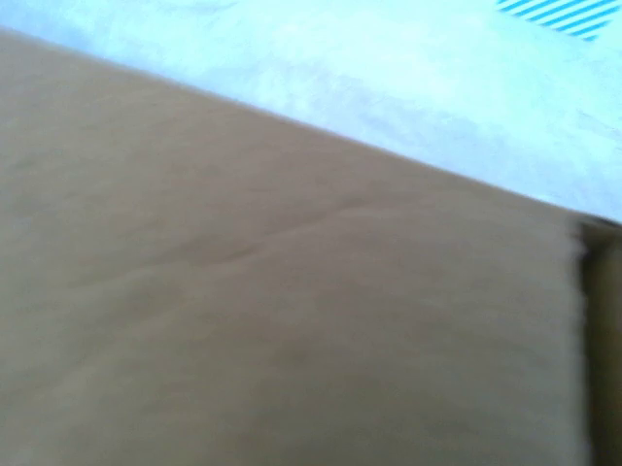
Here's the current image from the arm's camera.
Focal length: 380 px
Question: Estimate depth: point (241, 216). Report lengths in millimetres. No need to be exact.
Answer: 227

Question: What distance separates point (26, 378) from the camera? Report lengths in millimetres. No need to be exact.
Answer: 179

Question: What's the depth of point (485, 113) in this frame? Report lengths in millimetres. No need to be exact.
Answer: 279

Question: am i right that point (584, 249) is further from camera than point (140, 319)
(yes/no)
Answer: yes

Question: Looking at this photo, what's the depth of point (475, 330)? Report lengths in millimetres. No need to be exact.
Answer: 204

Question: Tell me the distance from the viewpoint to point (42, 146). Report lengths in millimetres. No need to be exact.
Answer: 242

Question: Estimate the real-world distance between point (140, 319) and point (485, 113). Report lengths in millimetres. No need to be exact.
Answer: 268

